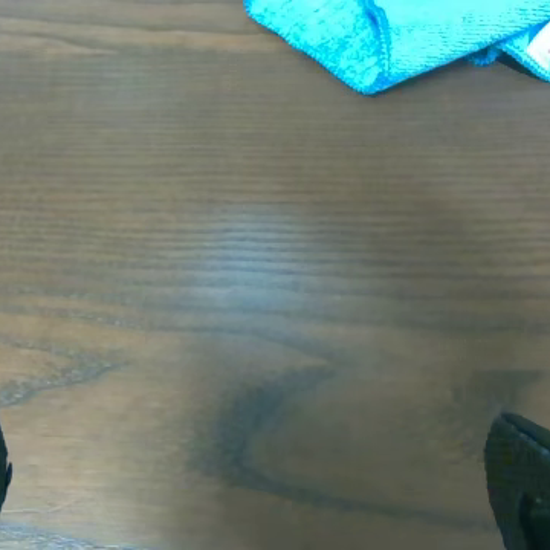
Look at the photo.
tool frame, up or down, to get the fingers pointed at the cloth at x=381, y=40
Up.
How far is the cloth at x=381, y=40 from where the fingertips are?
About 0.235 m.
